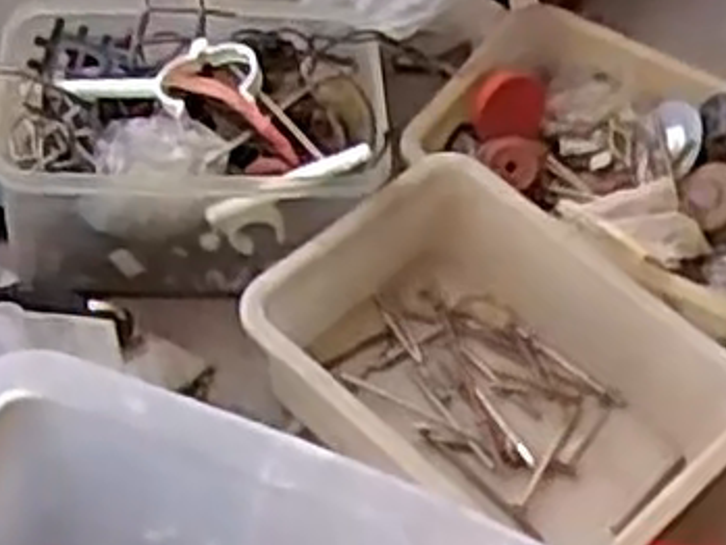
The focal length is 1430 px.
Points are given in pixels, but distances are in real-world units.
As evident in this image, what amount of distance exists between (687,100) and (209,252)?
273 mm

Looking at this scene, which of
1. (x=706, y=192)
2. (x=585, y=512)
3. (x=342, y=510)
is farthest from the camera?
(x=706, y=192)

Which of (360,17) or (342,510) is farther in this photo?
(360,17)

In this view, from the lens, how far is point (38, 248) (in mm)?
735

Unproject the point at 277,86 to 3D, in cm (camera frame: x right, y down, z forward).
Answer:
(-4.5, -9.9, 75.8)

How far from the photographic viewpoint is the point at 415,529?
0.569 metres

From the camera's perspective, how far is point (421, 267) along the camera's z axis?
2.513ft

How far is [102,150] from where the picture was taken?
2.389ft

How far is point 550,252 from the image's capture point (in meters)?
0.725

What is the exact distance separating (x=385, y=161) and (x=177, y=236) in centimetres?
11.4

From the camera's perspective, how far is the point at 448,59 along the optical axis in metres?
0.891

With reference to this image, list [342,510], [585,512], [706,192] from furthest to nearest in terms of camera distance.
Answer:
[706,192] → [585,512] → [342,510]

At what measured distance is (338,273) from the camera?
2.315ft

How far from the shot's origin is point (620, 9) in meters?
0.925

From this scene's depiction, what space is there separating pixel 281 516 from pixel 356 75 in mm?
270

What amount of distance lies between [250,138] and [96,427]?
0.651ft

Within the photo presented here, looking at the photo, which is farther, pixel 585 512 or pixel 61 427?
pixel 585 512

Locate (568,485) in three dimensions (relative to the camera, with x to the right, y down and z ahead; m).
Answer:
(0.099, 0.103, 0.694)

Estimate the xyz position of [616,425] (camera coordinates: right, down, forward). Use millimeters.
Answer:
(126, 76, 722)

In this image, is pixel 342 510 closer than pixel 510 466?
Yes

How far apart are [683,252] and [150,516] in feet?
0.982

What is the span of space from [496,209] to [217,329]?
0.517ft

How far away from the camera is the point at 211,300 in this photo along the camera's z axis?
75.5cm
